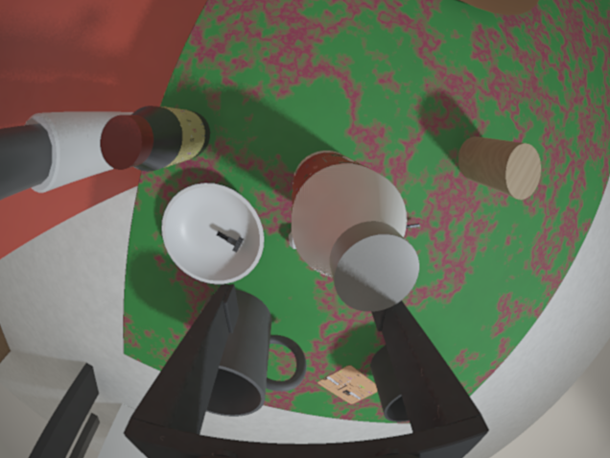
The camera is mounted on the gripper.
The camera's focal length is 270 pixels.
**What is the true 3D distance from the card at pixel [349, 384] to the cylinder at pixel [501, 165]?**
0.323m.

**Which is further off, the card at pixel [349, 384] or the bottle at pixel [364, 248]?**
The card.

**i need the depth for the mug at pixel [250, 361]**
0.192m.

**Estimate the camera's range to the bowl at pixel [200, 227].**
0.237m.

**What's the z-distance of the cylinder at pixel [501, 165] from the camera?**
0.165m.

